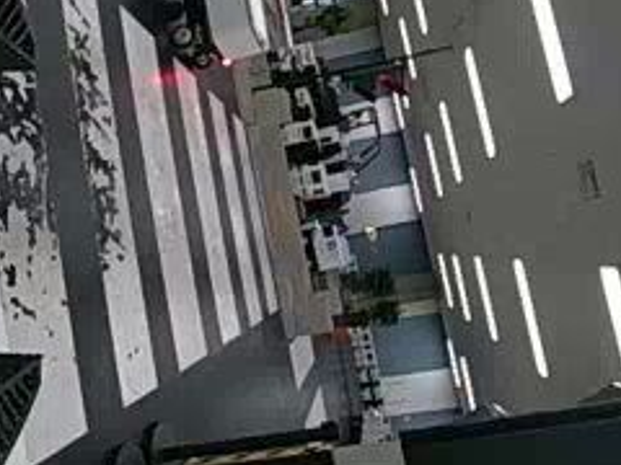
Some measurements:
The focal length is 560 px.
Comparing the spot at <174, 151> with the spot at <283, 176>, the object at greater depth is the spot at <283, 176>.
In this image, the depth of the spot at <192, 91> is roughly 15.1 feet.
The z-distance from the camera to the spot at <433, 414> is 47.0 feet.
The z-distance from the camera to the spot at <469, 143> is 24.3 feet.
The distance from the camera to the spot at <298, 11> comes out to 47.5 feet.
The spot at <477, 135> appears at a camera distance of 22.9 feet.
